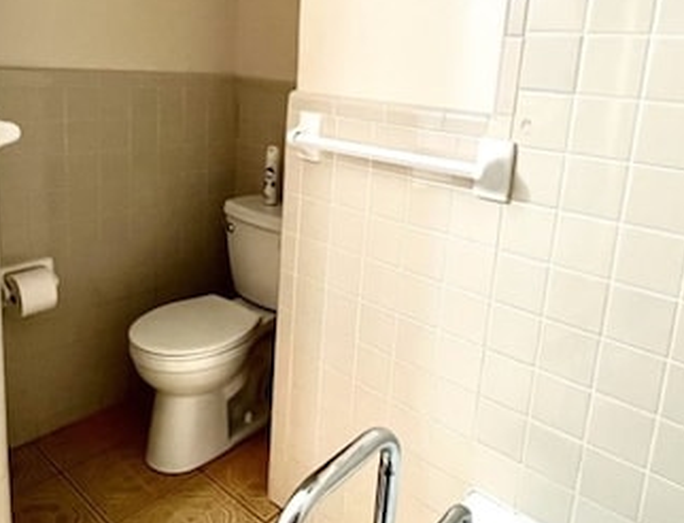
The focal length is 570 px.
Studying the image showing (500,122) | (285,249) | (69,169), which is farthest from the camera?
(69,169)

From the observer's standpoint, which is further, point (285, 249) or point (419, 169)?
point (285, 249)

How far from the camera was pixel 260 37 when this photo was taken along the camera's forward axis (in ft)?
6.70

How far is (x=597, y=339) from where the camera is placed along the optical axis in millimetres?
1033

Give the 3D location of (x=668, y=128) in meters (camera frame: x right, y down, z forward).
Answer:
(0.52, -0.22, 0.87)

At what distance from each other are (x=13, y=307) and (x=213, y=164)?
83 cm

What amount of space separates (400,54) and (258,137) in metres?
1.06

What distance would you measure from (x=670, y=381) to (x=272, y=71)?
1.62m

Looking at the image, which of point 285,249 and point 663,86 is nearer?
point 663,86

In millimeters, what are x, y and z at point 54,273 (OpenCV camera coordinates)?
(-866, 16, 1779)

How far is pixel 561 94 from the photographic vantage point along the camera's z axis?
3.15 ft

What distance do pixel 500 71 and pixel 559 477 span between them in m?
0.78

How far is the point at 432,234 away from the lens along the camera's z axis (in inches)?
47.6

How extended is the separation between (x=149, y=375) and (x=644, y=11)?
155cm

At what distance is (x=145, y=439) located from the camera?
2.04 metres

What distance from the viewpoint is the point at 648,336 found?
0.98m

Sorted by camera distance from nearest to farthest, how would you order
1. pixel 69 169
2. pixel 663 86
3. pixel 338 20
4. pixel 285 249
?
1. pixel 663 86
2. pixel 338 20
3. pixel 285 249
4. pixel 69 169

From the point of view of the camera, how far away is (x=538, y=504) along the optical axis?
3.96 ft

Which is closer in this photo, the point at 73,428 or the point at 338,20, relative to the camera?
the point at 338,20

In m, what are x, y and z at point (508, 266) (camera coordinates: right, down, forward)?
(0.33, 0.00, 1.11)

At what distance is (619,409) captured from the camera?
3.43 ft

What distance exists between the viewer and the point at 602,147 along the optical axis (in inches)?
37.1

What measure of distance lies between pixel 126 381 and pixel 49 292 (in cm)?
66
